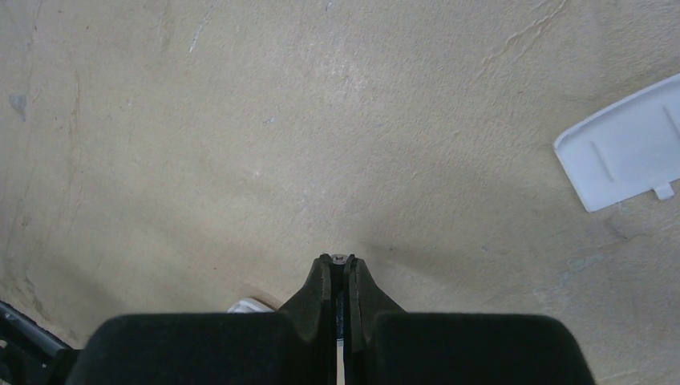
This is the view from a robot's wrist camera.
Which sits closer to the camera, point column 620, row 203 or point column 323, row 196, in this frame?
Answer:
Point column 620, row 203.
What depth does the camera see point column 439, row 184 at, in m?
Answer:
0.152 m.
How far off is point column 625, row 346 from point column 425, row 162, in m?
Answer:
0.113 m.
Could you tell me how far apart point column 620, row 203 and point column 439, row 184 really are, in m?
Answer:
0.068 m.
Point column 393, row 158 closer than 0.23 m to the lens?
Answer:
Yep.
